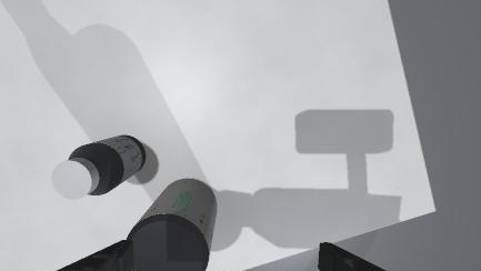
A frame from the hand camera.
Operator: Left or right: which way must the jaws travel to line up with the can at (174, 237)?
Robot: Left
Operator: Does the spot at (8, 223) lie left or right of the jaws?
Robot: Left
Operator: on the wrist cam picture how far up or down is the bottle at (99, 167) from where the fingers aim
Robot: Up: 26 millimeters
Operator: Looking at the image, is the bottle at (99, 167) situated on the gripper's left or right?
Robot: Left
Operator: How much further along its pointing direction must the tool tip go to reach the level of the can at (174, 237)?
Robot: 71 millimeters
Operator: What forward distance along the gripper's axis separates the fingertips from the bottle at (99, 167)?
Robot: 95 millimeters
Operator: Along the approach direction, how far must the gripper still advance to reach the spot at (41, 69)?
Robot: 196 millimeters
